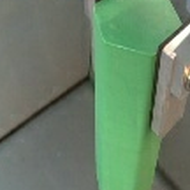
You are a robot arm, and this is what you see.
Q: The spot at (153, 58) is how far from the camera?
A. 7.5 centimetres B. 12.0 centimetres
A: B.
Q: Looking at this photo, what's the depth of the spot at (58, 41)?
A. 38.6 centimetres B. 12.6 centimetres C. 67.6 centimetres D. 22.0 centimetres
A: A.
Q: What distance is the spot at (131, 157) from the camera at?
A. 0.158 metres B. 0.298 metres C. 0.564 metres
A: A.
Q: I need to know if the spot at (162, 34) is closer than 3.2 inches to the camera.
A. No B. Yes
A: A.
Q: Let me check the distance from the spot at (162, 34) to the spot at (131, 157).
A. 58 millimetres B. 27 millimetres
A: A.
